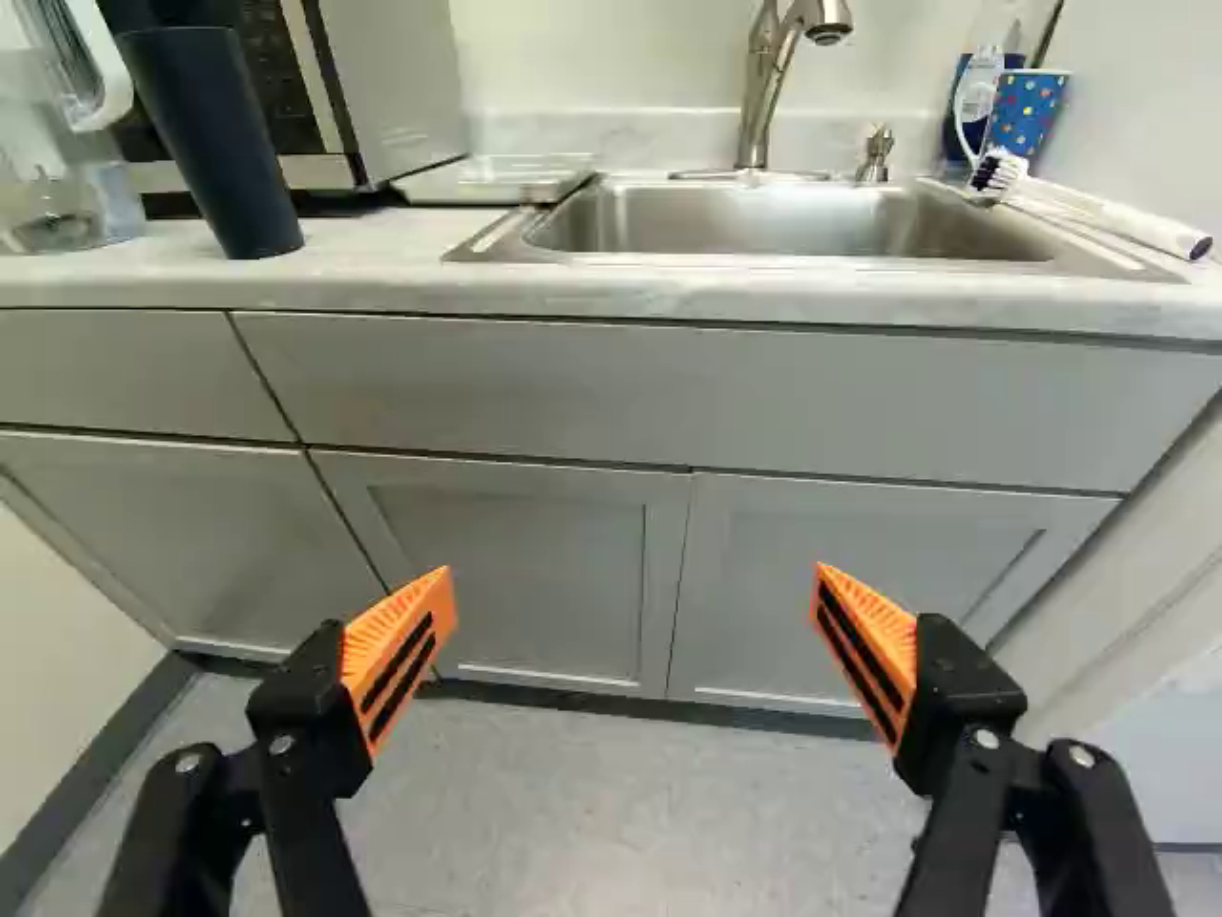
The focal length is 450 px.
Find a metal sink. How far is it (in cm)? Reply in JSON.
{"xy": [781, 228], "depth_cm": 66.5}
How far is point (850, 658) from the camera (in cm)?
14.5
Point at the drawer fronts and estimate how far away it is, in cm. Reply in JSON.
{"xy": [688, 400], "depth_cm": 38.8}
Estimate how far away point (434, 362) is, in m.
0.393
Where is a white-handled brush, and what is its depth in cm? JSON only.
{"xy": [1098, 213], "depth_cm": 44.4}
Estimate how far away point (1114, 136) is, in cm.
47.5
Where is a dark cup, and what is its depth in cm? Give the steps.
Position in the image: (216, 142)
Edge pixels: (171, 153), (263, 122)
Span in pixels = √((263 - 171)² + (153 - 122)²) = 97 px
True span ≈ 7.5 cm
Distance = focal length · true span / span in pixels = 450 · 7.5 / 97 = 34.8 cm
